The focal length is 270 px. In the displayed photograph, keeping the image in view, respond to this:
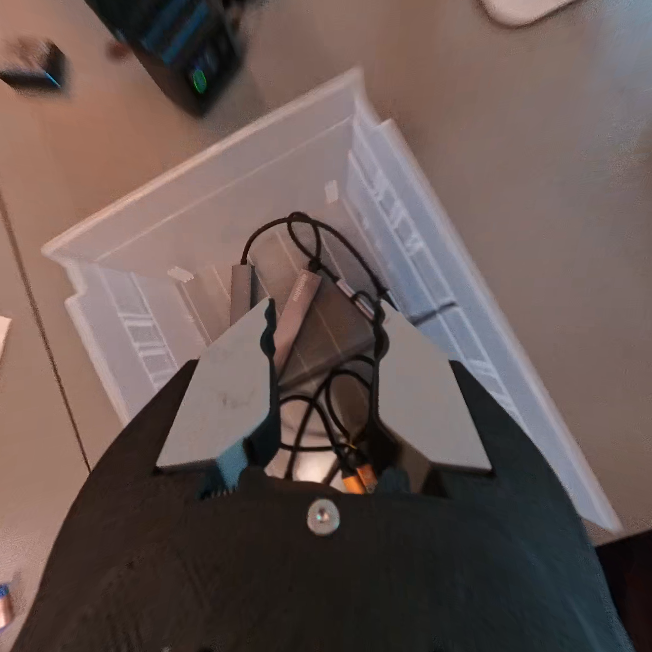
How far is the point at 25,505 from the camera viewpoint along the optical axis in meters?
0.267

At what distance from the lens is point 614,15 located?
24.2cm

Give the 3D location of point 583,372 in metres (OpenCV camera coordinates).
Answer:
(0.223, 0.040, 0.237)

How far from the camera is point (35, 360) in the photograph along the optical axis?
26.9 cm

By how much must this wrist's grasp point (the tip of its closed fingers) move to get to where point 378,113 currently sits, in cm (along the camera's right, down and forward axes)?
(4.9, -18.3, 10.2)

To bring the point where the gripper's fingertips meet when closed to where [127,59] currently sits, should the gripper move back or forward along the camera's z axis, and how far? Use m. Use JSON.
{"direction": "forward", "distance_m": 0.120}

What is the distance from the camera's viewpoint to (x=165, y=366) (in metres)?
0.208

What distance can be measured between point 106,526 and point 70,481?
31.7cm

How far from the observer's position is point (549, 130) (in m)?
0.244

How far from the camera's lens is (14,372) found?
27.0 cm

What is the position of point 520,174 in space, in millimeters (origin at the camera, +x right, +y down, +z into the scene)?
(174, -136, 244)

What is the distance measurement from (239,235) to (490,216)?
0.739 feet

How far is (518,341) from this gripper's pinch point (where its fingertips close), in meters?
0.194

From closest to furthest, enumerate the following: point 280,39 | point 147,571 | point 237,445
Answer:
point 147,571 → point 237,445 → point 280,39

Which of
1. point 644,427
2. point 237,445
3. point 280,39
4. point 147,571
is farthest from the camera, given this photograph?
point 280,39

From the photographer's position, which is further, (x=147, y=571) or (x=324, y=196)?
(x=324, y=196)

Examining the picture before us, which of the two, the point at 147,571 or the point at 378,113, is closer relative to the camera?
the point at 147,571

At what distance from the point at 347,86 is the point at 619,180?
10.15 inches

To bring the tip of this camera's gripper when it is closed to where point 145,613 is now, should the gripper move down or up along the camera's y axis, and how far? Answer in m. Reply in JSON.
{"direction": "down", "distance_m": 0.056}

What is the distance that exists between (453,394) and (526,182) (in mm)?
263

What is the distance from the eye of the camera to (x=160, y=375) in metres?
0.200

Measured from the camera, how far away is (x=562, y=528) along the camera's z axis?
0.052m

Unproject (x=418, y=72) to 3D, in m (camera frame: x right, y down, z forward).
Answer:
(0.086, -0.235, 0.254)

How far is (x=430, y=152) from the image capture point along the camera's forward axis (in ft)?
0.823

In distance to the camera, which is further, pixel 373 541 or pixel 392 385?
pixel 392 385

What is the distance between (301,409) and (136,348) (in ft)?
0.454

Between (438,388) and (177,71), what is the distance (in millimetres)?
304
